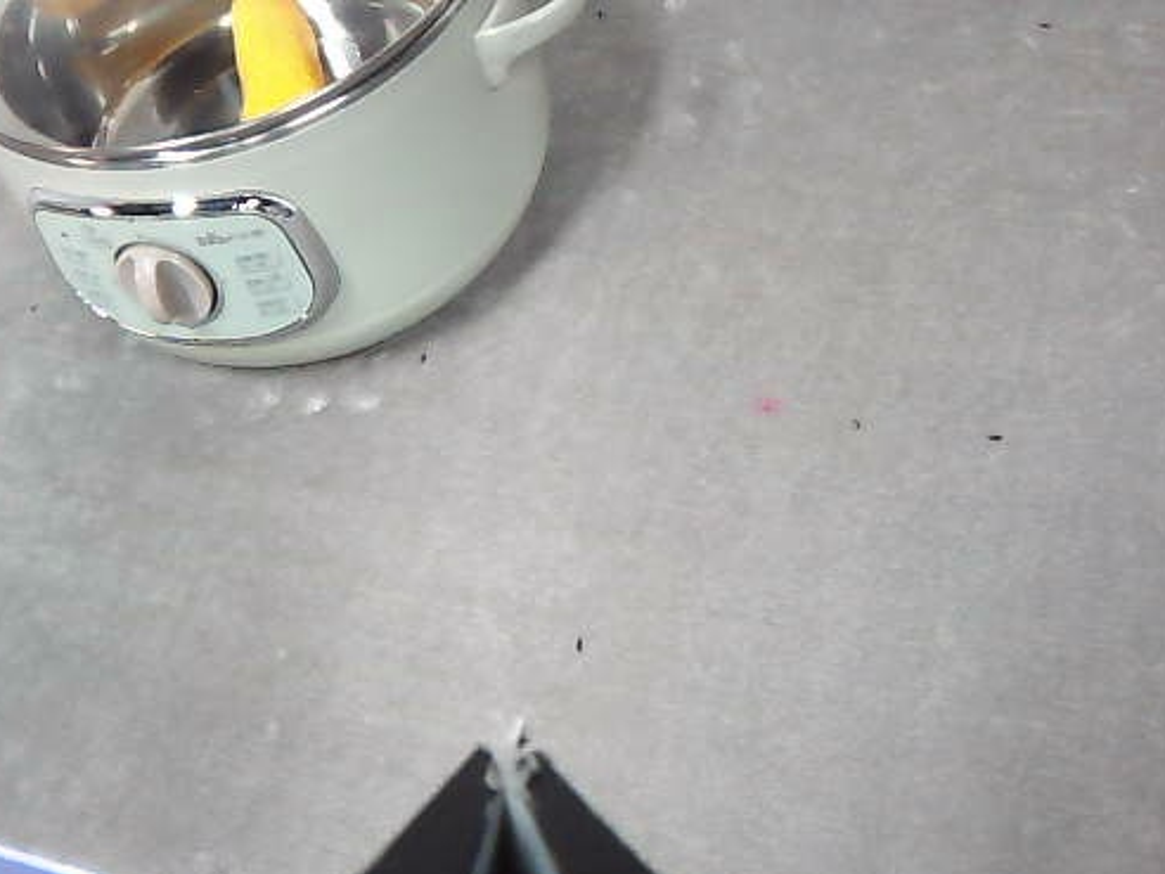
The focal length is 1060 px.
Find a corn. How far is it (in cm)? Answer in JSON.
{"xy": [280, 41], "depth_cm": 48.8}
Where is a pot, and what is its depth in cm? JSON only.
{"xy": [252, 202], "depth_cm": 39.1}
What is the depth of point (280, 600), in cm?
44.6
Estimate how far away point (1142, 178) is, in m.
0.466
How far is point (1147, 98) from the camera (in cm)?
48.6
